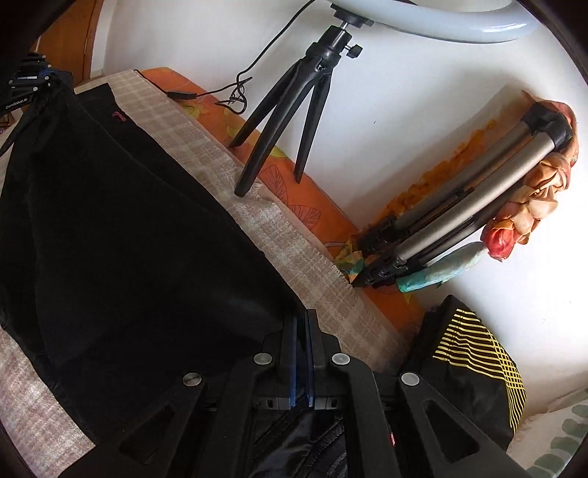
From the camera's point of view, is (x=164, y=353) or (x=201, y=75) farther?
(x=201, y=75)

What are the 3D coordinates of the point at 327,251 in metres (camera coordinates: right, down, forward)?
(0.035, -0.004, 0.263)

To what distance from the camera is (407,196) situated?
0.23 m

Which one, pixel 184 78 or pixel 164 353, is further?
pixel 184 78

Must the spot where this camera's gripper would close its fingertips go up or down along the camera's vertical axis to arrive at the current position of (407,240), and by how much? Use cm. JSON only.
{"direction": "up", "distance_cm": 5.0}

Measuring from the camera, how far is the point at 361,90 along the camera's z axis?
8.17 inches

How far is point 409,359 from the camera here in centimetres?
19.1

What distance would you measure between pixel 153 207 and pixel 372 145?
240mm

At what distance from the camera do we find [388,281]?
9.99 inches

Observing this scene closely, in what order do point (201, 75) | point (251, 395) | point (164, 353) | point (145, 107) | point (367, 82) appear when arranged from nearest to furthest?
1. point (251, 395)
2. point (164, 353)
3. point (367, 82)
4. point (145, 107)
5. point (201, 75)

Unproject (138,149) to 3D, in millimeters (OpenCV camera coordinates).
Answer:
(-169, -112, 180)

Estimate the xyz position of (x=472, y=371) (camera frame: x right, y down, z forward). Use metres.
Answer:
(0.183, 0.122, 0.162)

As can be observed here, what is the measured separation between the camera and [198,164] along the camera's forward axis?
0.23m

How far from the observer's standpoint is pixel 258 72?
264mm

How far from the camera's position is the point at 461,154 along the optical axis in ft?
0.55

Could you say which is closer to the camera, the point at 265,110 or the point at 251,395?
the point at 251,395

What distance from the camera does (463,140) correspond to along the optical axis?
16.9 cm

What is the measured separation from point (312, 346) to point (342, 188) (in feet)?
0.85

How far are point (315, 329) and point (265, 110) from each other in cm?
24.1

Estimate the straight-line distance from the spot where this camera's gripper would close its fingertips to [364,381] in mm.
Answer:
70

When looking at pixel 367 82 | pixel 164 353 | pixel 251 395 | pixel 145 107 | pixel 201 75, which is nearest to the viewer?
pixel 251 395

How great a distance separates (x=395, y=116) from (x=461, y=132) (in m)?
0.08

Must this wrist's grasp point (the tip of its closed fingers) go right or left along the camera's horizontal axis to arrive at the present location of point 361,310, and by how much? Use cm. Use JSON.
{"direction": "right", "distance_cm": 7.0}

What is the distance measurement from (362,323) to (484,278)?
181 millimetres

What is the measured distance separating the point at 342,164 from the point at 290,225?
0.11 m

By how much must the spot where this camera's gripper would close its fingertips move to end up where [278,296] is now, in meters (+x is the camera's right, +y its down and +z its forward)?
(-0.013, -0.010, 0.016)

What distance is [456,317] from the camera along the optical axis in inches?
7.97
